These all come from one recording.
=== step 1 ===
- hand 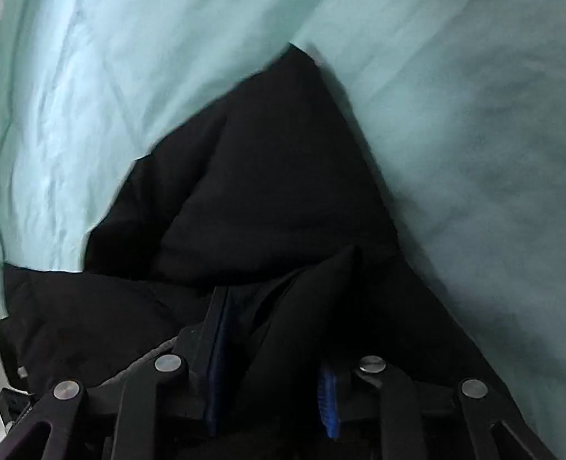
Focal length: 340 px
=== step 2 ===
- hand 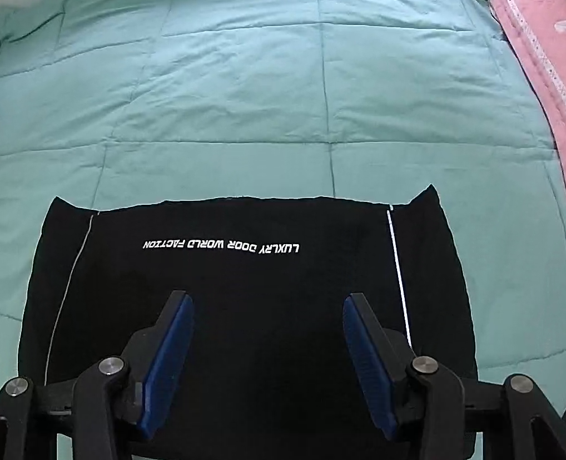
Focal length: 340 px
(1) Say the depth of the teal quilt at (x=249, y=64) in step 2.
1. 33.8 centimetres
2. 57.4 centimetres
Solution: 2.
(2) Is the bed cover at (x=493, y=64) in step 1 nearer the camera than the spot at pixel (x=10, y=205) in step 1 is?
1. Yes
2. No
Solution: 1.
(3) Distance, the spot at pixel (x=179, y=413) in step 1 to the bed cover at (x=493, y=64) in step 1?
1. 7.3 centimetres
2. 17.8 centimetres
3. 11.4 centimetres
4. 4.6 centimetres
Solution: 2.
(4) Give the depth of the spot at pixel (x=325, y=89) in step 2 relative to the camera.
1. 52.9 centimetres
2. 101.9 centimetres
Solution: 1.
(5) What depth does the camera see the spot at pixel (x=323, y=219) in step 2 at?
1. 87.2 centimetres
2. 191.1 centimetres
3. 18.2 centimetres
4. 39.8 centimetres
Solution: 4.
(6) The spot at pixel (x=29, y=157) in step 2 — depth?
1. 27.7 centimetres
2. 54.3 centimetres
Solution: 2.
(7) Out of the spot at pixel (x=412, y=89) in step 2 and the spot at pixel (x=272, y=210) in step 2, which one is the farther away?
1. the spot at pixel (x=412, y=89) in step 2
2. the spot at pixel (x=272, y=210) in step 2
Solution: 1.
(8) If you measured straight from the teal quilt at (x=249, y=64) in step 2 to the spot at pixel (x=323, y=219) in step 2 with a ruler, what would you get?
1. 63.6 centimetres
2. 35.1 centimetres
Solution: 2.
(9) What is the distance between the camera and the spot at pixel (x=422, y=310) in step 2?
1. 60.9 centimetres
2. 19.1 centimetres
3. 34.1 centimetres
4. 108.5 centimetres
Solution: 3.
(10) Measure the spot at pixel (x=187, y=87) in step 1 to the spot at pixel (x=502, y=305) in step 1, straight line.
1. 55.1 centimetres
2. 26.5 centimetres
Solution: 2.
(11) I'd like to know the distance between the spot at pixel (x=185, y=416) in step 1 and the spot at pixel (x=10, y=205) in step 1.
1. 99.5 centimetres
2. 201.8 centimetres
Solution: 1.
